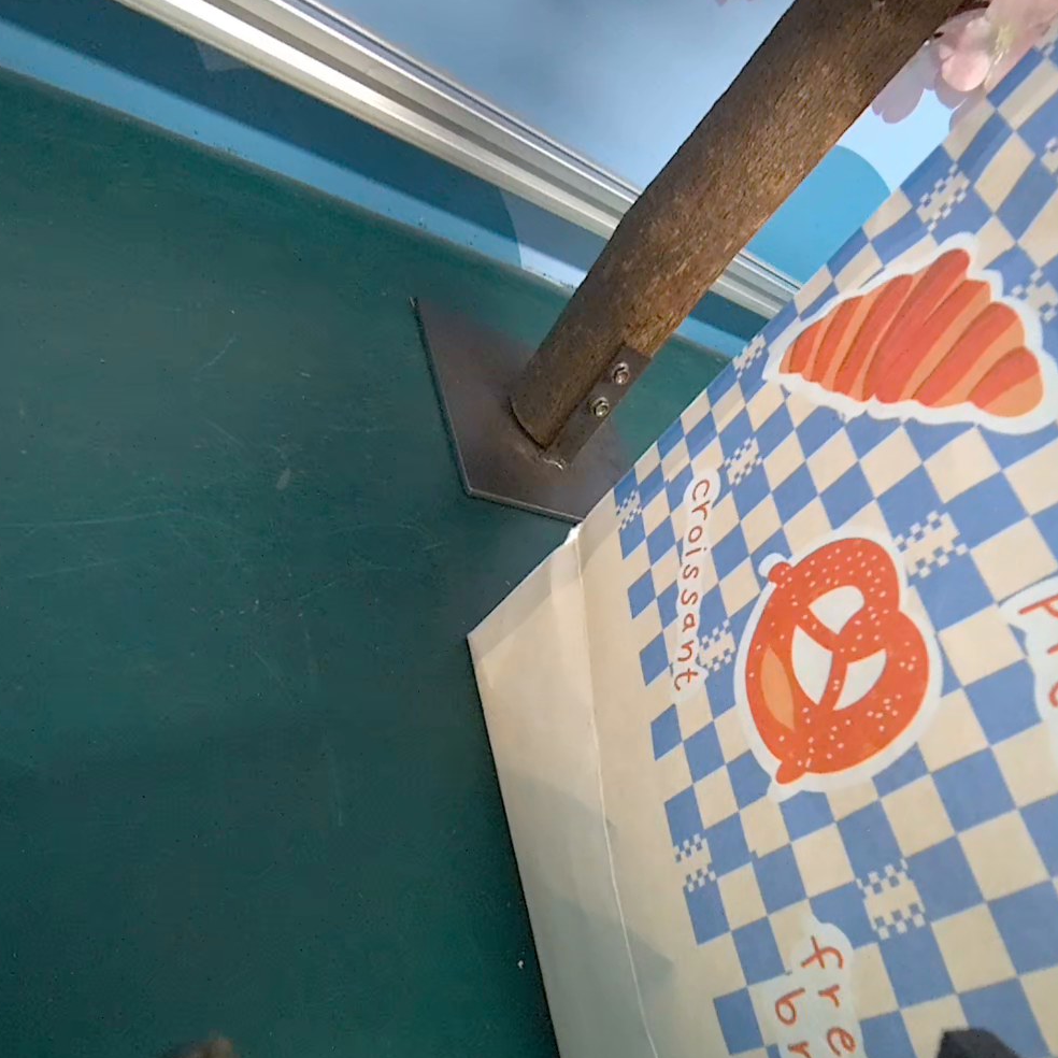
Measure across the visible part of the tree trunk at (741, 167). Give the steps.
Real size: about 4.9 cm
Edges: (696, 127), (781, 202)
Apparent size = sqrt((781 - 696)^2 + (202 - 127)^2) = 113 px
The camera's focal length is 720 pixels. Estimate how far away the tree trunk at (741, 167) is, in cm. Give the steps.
Depth = focal length * real size / apparent size = 720 * 4.9 / 113 = 31.2 cm
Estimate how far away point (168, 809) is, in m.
0.206
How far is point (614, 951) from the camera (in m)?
0.215
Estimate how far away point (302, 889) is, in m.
0.217
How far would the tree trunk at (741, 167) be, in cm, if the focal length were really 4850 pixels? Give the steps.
Depth = focal length * real size / apparent size = 4850 * 4.9 / 113 = 210.3 cm
